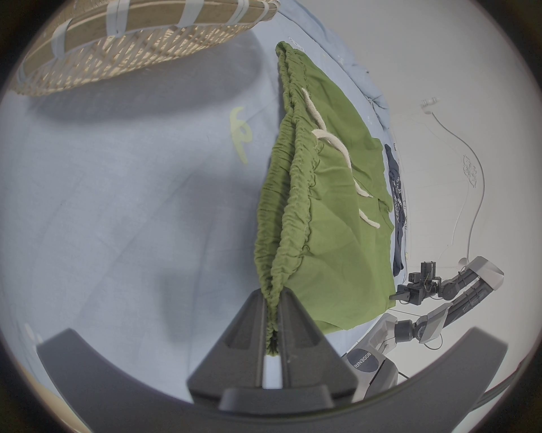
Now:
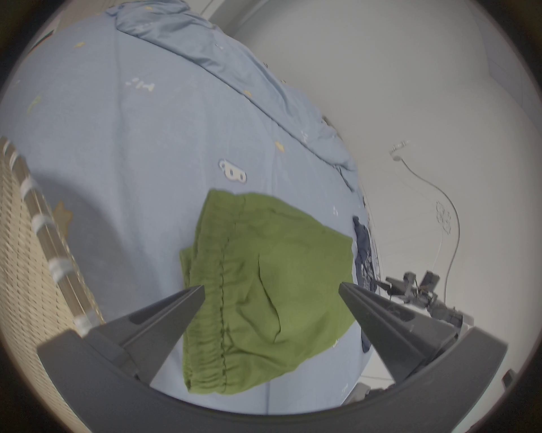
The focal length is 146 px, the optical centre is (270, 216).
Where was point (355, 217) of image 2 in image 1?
[387, 145]
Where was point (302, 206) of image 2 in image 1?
[342, 90]
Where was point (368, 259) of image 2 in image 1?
[397, 188]
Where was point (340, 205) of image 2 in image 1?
[373, 124]
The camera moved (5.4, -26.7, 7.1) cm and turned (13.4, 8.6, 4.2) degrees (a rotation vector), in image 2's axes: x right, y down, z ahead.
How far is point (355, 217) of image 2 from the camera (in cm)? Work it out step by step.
Same point in image 1: (387, 145)
Lens distortion: too large to triangulate
Depth ~ 67.7 cm
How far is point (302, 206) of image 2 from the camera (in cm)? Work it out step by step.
Same point in image 1: (342, 90)
Lens distortion: too large to triangulate
Depth ~ 34.2 cm
